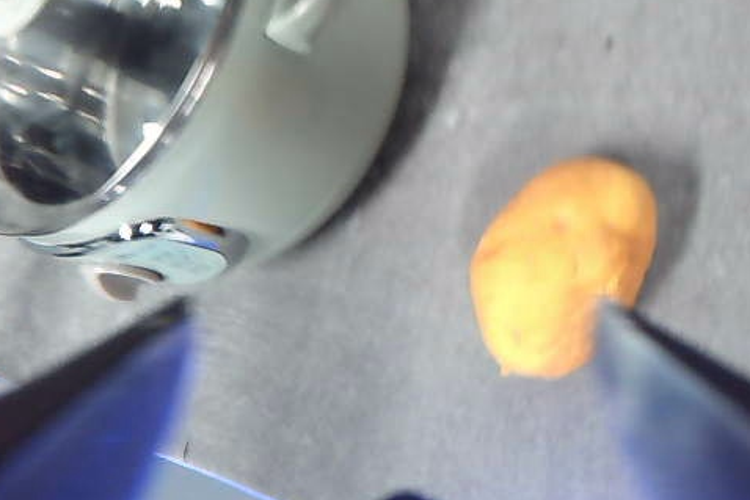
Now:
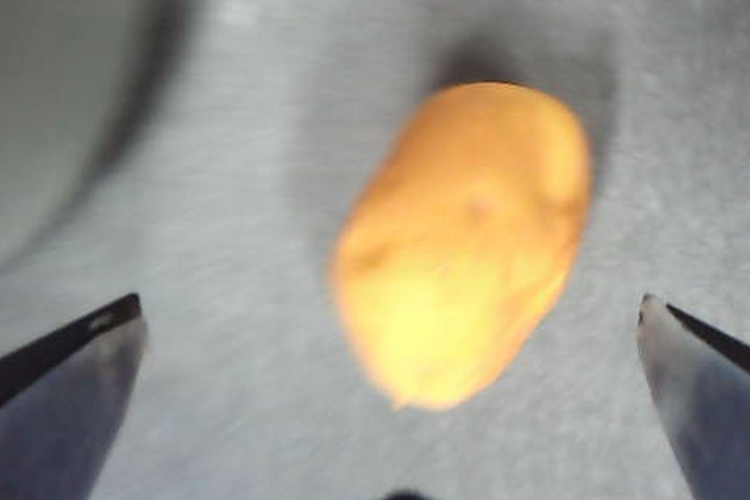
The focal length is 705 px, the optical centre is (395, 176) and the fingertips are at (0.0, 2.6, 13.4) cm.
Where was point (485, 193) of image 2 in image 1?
[567, 214]
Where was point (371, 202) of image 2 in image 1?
[497, 220]
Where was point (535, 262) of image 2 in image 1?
[594, 262]
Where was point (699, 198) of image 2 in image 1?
out of view
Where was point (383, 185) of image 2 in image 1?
[505, 211]
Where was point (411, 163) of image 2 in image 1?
[524, 197]
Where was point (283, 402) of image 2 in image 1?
[436, 383]
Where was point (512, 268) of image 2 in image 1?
[578, 265]
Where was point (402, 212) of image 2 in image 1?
[512, 224]
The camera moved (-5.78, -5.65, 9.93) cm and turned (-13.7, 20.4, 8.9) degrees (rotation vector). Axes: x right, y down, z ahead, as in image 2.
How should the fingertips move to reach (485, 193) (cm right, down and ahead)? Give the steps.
Match in image 1: (567, 214)
Lens distortion: small
Corrected for the turn = (567, 214) rotated by (13.7, -20.4, -8.9) degrees = (303, 36)
Disparity in x = 303 - 485 = -182 px
Pixels from centre = 303 - 395 = -92 px
Depth = (focal length * move right - pixels from centre * move ahead) / disparity = (705 * (-5.78) - (-92) * 9.93) / (-182) = (-4074.9 - (-913.56)) / (-182) = -3161.34 / (-182) = 17.4 cm
Right of the camera = (x - centre x) * depth / focal length = (485 - 395) * 17.4 / 705 = 2.2 cm
Down from the camera = (y - centre y) * depth / focal length = (193 - 176) * 17.4 / 705 = 0.4 cm
Offset = (right, down, depth) - fingertips = (2.2, 0.4, 17.4) - (0.0, 2.6, 13.4) = (2.2, -2.2, 4.0) cm
Between the fingers? no
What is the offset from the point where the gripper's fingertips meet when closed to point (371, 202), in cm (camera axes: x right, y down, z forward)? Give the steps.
Match in image 1: (497, 220)
Lens distortion: small
Corrected for the turn = (497, 220) rotated by (13.7, -20.4, -8.9) degrees = (235, 52)
Disparity in y = 52 - 202 = -150 px
Pixels from centre = 52 - 176 = -124 px
Depth = (focal length * move down - pixels from centre * move ahead) / disparity = (705 * (-5.65) - (-124) * 9.93) / (-150) = (-3983.25 - (-1231.32)) / (-150) = -2751.93 / (-150) = 18.3 cm
Right of the camera = (x - centre x) * depth / focal length = (371 - 395) * 18.3 / 705 = -0.6 cm
Down from the camera = (y - centre y) * depth / focal length = (202 - 176) * 18.3 / 705 = 0.7 cm
Offset = (right, down, depth) - fingertips = (-0.6, 0.7, 18.3) - (0.0, 2.6, 13.4) = (-0.6, -1.9, 4.9) cm
Between the fingers? no
